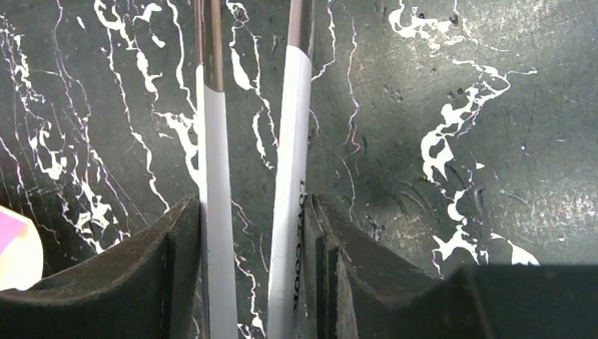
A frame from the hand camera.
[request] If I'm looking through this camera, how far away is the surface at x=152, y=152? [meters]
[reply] 0.300 metres
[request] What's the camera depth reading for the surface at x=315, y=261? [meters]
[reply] 0.125 metres
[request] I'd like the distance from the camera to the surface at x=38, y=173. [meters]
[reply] 0.341 metres
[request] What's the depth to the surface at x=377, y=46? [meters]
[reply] 0.238 metres
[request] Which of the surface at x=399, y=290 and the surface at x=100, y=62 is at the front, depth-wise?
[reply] the surface at x=399, y=290
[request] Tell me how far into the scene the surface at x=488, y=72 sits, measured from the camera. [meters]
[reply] 0.222 metres
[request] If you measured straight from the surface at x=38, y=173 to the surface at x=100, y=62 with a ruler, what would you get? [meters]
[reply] 0.113 metres
